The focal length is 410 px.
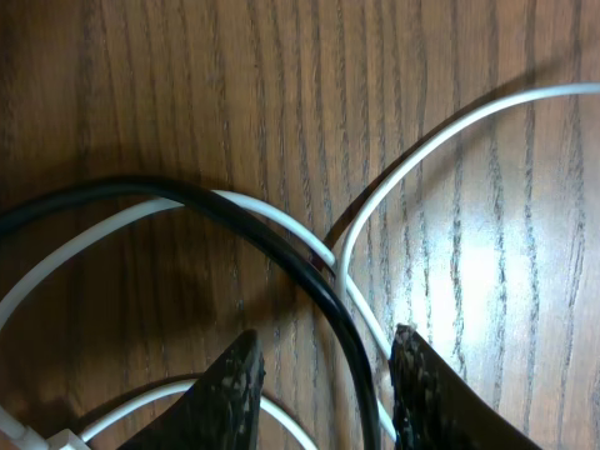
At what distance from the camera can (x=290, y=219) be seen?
109 millimetres

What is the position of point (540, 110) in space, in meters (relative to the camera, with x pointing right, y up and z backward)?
(0.069, 0.033, -0.112)

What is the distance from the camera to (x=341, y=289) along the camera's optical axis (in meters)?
0.114

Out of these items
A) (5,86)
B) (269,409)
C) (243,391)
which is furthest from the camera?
(269,409)

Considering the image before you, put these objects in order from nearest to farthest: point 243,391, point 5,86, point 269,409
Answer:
point 243,391 → point 5,86 → point 269,409

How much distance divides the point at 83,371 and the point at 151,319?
24mm

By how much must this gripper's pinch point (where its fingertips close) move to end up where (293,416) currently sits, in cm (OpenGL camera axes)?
(-0.7, -2.3, -2.7)

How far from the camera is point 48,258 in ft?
0.350

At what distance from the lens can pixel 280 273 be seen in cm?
11.3

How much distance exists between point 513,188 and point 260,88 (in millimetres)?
77

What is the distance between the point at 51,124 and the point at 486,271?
124 millimetres

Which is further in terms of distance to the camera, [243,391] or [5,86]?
[5,86]

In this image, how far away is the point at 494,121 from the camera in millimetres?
111

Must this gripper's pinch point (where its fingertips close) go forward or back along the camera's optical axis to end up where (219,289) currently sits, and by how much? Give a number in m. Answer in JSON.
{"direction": "forward", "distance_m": 0.018}

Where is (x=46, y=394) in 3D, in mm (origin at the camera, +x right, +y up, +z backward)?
(-69, -46, -113)

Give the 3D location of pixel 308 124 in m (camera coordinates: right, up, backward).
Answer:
(0.002, 0.026, -0.107)

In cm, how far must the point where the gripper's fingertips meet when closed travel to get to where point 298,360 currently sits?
2.5

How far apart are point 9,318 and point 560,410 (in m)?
0.170

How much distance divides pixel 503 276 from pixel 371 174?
0.053 metres

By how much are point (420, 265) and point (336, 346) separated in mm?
34

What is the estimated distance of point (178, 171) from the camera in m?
0.106

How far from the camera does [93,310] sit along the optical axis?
11.0 centimetres

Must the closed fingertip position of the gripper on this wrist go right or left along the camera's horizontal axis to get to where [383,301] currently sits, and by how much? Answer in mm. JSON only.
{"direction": "right", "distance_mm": 20}

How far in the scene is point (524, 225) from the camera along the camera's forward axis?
4.65 inches

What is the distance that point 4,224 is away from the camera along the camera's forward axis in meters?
0.103

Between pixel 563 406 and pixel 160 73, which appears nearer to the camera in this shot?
pixel 160 73
